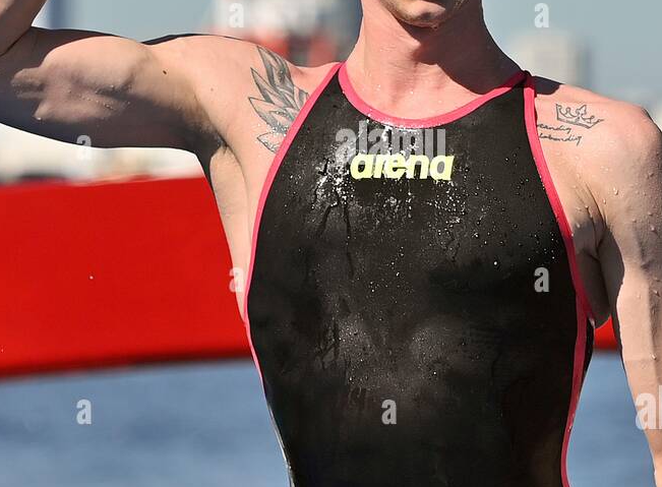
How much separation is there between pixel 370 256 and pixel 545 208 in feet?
0.99

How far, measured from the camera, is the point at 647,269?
9.27 feet

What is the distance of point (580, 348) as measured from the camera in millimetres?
2917

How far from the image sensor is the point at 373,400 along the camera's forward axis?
293 cm

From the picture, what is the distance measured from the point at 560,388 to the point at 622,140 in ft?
1.39

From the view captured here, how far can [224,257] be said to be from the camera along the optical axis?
4.23 m

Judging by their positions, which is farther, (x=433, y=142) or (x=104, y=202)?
(x=104, y=202)

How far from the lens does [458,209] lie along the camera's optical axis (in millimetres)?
2898

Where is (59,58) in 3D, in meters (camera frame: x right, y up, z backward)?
(-0.46, 0.31, -2.96)

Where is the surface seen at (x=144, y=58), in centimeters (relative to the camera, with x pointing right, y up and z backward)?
(-32, 32, -301)

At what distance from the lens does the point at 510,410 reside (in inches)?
114

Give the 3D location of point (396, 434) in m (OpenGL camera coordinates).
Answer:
(0.11, -0.32, -2.92)

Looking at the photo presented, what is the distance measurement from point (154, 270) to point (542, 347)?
156 centimetres

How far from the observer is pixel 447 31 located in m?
2.95

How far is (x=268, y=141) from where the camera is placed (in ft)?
9.98

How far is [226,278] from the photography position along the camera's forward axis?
13.9 feet

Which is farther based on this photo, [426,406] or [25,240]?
[25,240]

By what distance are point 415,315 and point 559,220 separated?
287 mm

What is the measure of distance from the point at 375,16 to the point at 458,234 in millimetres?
402

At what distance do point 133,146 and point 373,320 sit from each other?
21.9 inches

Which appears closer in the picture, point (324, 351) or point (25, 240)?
point (324, 351)
